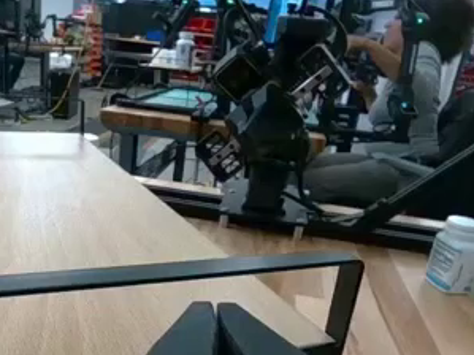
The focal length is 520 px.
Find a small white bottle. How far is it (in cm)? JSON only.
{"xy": [455, 252], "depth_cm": 59.4}
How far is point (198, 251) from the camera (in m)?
0.283
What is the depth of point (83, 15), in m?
5.225
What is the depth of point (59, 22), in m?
5.275
